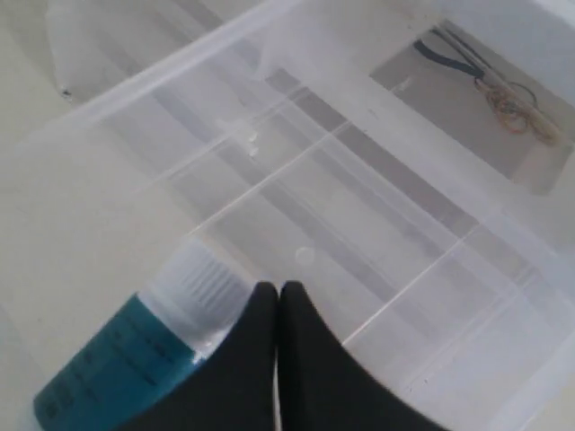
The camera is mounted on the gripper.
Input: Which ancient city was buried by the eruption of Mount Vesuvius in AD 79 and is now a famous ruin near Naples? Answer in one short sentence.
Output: The city was Pompeii.
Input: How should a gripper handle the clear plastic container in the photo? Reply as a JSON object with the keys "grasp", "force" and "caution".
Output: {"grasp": "pinch one of its thin walls or its rim", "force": "gentle", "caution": "see-through edges can be hard to spot, so approach slowly"}
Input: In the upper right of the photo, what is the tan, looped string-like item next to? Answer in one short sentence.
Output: It is next to some thin, stick-like items.
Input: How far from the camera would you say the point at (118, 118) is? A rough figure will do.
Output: 357 mm
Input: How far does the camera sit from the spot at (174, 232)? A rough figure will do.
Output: 317 mm
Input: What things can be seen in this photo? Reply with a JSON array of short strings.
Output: ["clear plastic container", "teal and white object", "thin stick-like items", "tan loop or band", "black gripper fingers"]
